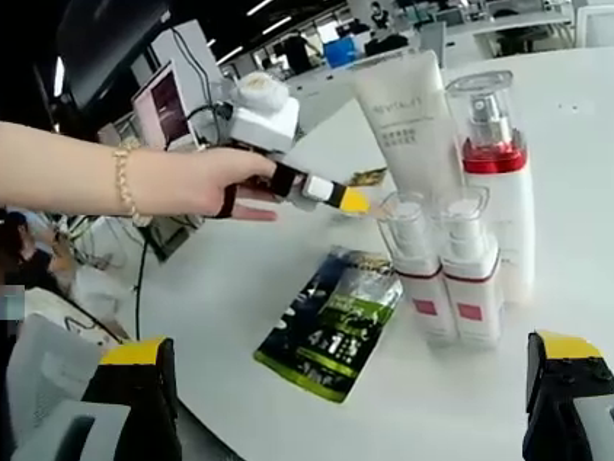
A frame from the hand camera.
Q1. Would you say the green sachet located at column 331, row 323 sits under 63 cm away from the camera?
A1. yep

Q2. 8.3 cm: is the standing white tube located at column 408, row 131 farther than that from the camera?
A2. yep

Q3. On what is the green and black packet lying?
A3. On the white table

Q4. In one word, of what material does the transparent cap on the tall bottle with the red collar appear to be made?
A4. Plastic

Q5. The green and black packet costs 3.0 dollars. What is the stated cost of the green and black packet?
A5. The green and black packet costs 3.0 dollars.

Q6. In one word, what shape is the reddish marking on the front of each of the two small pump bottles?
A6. Square

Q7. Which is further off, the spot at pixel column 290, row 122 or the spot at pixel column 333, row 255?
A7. the spot at pixel column 333, row 255

